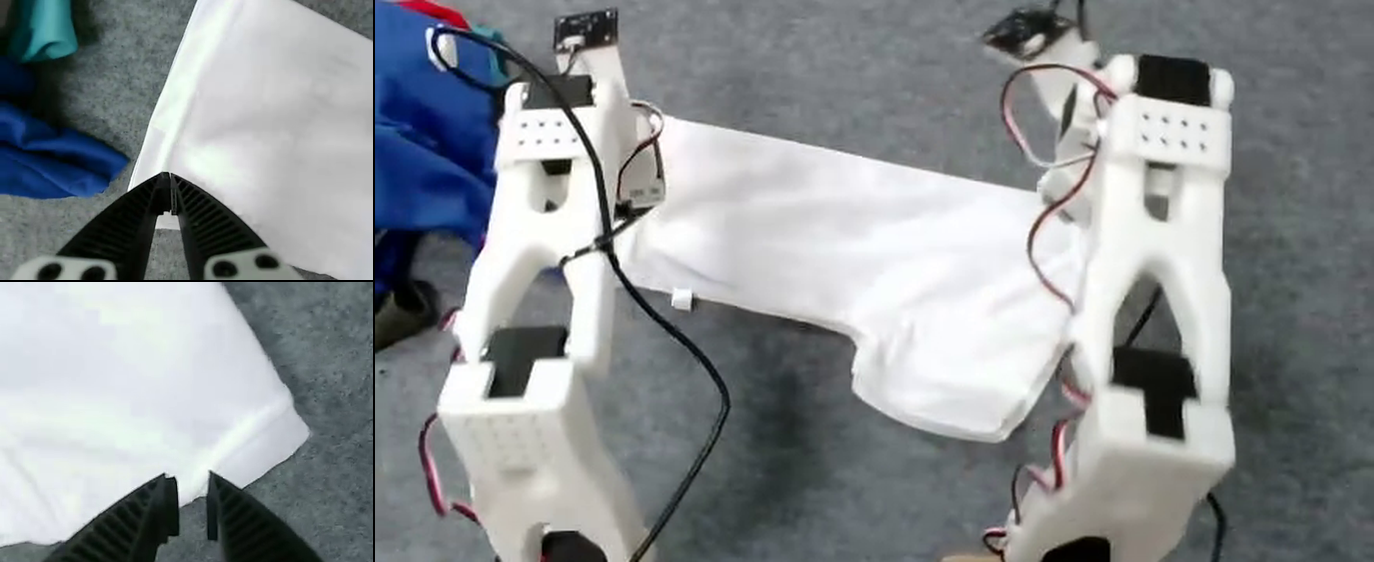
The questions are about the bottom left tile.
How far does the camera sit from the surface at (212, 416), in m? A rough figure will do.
Around 0.20 metres

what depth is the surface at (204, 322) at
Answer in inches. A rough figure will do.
Around 7 inches

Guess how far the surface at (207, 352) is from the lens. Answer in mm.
Around 186 millimetres

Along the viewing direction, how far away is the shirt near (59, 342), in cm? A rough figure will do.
Around 18 centimetres

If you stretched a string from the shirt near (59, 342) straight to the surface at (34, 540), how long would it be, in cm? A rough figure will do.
Around 10 centimetres

